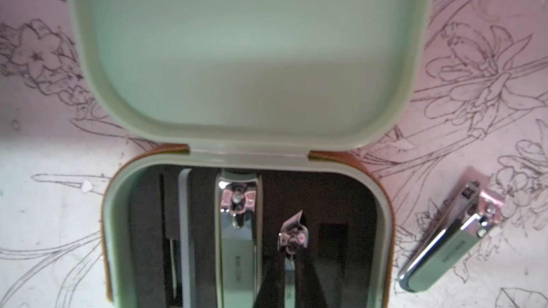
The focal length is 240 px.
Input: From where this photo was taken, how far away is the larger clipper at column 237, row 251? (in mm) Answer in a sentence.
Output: The larger clipper at column 237, row 251 lies at roughly 95 mm from the camera.
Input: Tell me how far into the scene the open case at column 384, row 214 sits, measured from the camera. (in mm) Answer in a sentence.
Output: The z-distance from the camera to the open case at column 384, row 214 is 89 mm.
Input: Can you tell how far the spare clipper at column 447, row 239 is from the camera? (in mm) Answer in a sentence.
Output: Relative to the camera, the spare clipper at column 447, row 239 sits at a depth of 101 mm.
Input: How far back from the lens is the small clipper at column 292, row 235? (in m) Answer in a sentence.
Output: Measured from the camera, the small clipper at column 292, row 235 is 0.10 m away.
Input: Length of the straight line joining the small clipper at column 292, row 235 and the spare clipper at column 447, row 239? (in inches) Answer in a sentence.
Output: As the crow flies, the small clipper at column 292, row 235 to the spare clipper at column 447, row 239 is 3 in.
